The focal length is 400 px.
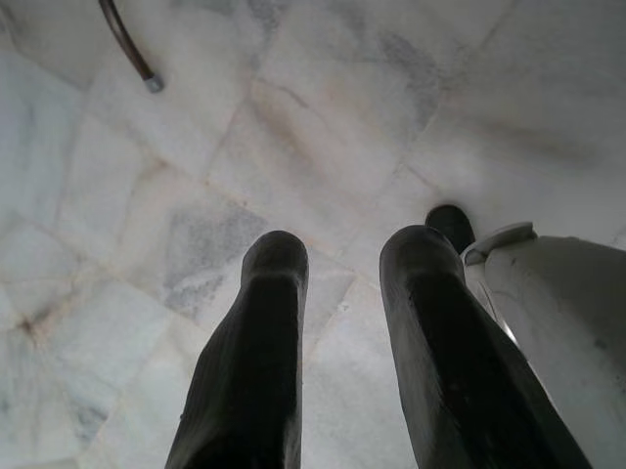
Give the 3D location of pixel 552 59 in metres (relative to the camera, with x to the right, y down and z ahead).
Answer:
(0.325, -0.240, 0.545)

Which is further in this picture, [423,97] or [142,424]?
[142,424]

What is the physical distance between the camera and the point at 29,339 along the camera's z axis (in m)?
0.81

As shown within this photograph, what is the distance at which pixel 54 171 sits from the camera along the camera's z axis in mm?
728

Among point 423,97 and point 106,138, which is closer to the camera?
point 423,97

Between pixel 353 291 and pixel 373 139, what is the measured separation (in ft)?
0.78

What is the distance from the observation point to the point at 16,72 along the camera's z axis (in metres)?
0.72

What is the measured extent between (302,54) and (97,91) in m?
0.37

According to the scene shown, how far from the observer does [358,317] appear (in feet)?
2.12

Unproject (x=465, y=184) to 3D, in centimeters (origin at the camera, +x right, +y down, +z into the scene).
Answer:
(21.6, -7.1, 57.6)

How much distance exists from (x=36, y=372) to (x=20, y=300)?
0.513 ft

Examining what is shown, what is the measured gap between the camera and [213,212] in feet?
2.19

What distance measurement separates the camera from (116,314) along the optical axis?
0.75m

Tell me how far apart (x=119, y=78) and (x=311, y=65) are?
0.33 metres

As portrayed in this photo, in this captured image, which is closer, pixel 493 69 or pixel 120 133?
pixel 493 69

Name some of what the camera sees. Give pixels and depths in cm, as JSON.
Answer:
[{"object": "tiled floor", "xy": [293, 127], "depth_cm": 61.7}]

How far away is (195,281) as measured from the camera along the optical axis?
0.70 m

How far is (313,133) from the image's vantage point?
2.008 ft
